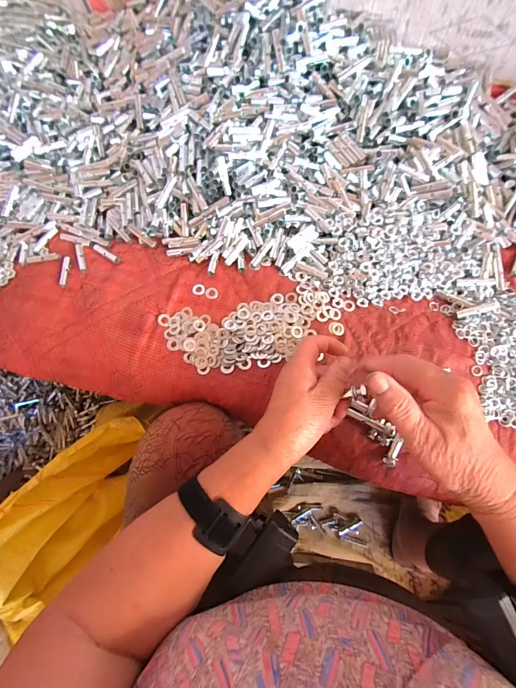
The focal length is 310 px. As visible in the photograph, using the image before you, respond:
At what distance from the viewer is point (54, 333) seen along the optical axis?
399 mm

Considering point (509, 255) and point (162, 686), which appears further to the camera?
point (509, 255)

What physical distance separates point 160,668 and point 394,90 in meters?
0.635

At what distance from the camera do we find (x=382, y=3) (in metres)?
0.383

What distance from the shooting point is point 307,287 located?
39.5cm

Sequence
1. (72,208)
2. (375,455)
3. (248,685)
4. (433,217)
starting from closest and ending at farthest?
1. (248,685)
2. (375,455)
3. (433,217)
4. (72,208)

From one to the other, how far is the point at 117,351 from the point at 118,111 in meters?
0.350

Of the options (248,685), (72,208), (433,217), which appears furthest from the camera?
(72,208)

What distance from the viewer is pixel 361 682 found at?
0.693 ft

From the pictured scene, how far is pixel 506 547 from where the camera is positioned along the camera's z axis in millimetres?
222

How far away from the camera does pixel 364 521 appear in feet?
2.174

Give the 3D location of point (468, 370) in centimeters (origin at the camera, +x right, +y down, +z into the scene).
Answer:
(24.4, 3.1, 35.6)

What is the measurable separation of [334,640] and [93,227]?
20.93 inches

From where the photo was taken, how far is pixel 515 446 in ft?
1.095

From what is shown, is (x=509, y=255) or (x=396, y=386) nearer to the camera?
(x=396, y=386)

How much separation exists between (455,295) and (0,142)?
0.649 metres

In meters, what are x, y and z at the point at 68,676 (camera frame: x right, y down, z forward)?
(-0.120, 0.211, 0.194)

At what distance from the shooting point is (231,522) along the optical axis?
25.6 centimetres

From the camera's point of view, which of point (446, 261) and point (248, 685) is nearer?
point (248, 685)

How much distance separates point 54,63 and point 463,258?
66.4cm

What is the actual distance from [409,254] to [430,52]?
0.278 m

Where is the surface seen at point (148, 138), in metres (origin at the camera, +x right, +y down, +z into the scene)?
(-0.148, -0.279, 0.415)

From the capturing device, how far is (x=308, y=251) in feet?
1.337
